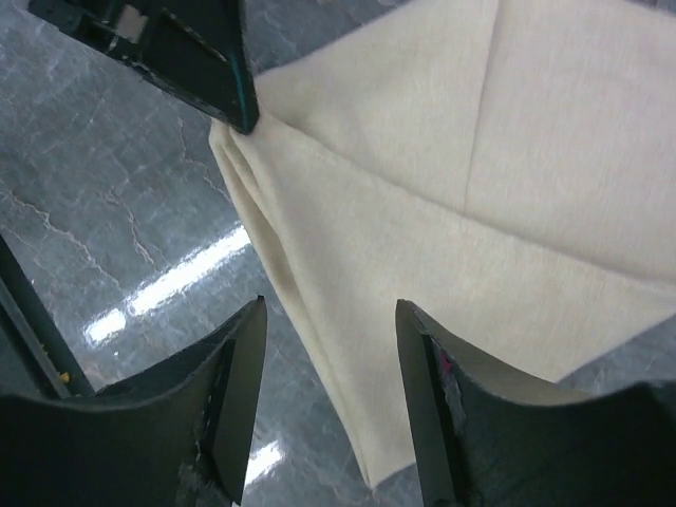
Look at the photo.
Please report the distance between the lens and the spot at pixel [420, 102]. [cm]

The spot at pixel [420, 102] sits about 26.1 cm away.

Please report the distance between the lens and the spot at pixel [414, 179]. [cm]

The spot at pixel [414, 179] sits about 25.6 cm away.

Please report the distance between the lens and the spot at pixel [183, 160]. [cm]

The spot at pixel [183, 160] sits about 25.1 cm away.

